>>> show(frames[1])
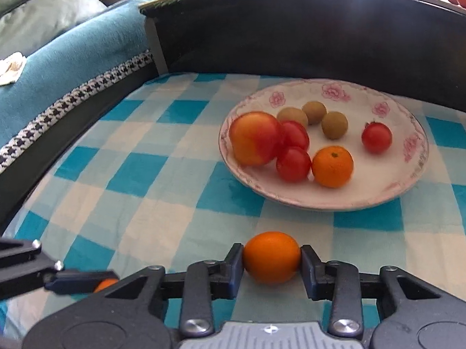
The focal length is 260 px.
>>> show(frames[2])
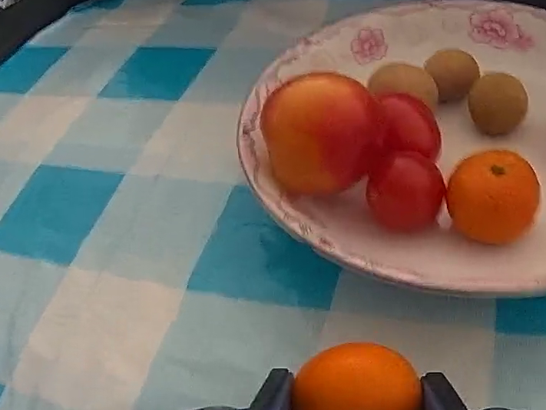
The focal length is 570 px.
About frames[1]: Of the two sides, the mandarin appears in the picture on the right.
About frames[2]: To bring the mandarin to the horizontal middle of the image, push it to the left.
